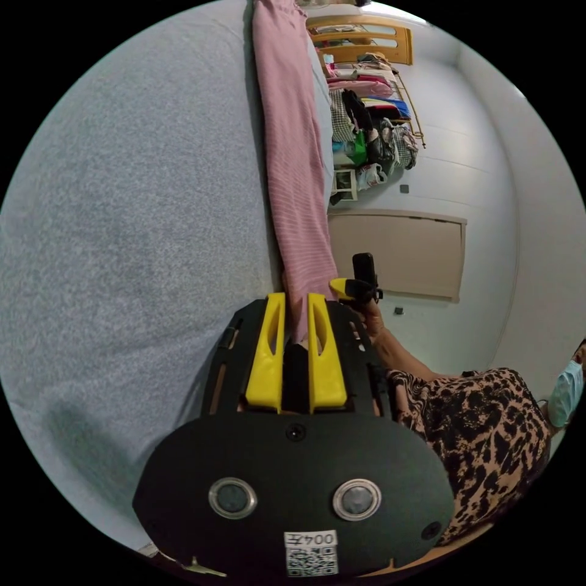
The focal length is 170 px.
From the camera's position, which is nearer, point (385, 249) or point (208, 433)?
point (208, 433)

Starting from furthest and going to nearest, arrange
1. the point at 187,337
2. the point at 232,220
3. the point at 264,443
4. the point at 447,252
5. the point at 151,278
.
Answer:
the point at 447,252 > the point at 232,220 > the point at 187,337 > the point at 151,278 > the point at 264,443

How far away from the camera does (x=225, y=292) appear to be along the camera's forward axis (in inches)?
5.27

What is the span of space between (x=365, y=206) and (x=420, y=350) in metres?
2.178

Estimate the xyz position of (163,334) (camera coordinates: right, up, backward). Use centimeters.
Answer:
(-7.8, -2.1, -8.3)

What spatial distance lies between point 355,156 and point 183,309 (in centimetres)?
203.6

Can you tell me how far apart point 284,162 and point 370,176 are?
1.958 m

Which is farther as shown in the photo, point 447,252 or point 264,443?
point 447,252

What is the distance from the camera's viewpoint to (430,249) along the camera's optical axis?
180.2 cm

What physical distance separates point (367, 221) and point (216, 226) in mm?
2383

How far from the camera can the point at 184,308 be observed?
0.097 m

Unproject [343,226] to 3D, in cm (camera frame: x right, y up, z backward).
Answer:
(66.8, 97.7, -217.5)

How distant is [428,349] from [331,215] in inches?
93.79

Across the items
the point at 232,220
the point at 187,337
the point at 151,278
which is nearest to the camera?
the point at 151,278

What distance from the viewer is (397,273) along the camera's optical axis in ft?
6.745

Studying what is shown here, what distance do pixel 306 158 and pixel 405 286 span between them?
2.333 metres

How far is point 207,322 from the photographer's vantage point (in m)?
0.117

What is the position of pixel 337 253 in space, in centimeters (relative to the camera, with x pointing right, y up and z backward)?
(59.7, 62.5, -230.1)

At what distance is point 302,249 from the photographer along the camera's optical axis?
235 millimetres

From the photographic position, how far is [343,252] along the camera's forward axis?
7.462 ft

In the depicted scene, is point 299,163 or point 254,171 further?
point 299,163

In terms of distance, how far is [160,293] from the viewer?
8.1 centimetres

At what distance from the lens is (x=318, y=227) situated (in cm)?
27.9
